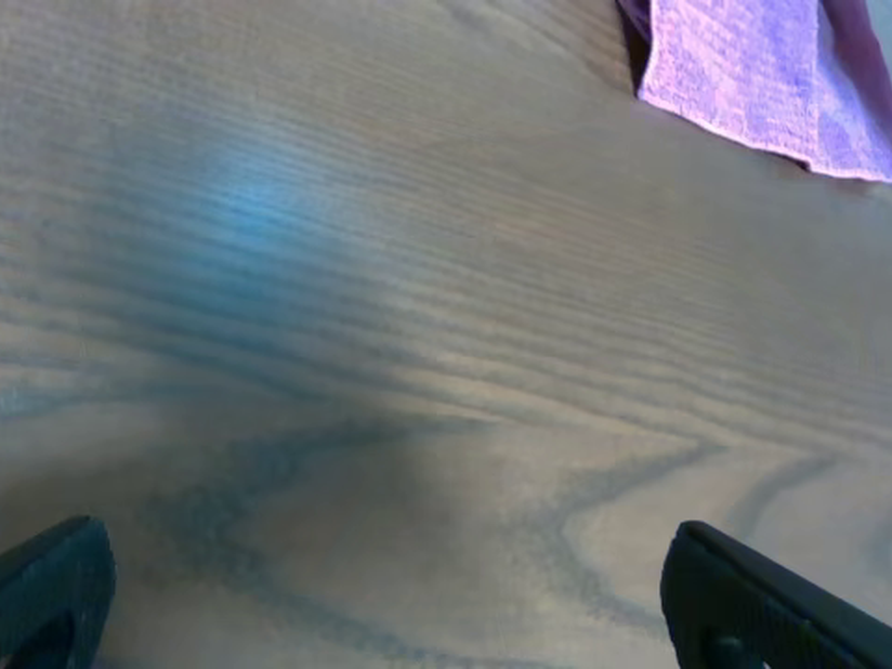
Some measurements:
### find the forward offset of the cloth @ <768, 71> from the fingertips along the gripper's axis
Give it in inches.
About 12.3 inches.

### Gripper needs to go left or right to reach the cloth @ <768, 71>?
Right.

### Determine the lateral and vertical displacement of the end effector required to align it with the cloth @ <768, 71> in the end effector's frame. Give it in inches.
8.9 inches to the right, 2.3 inches up.

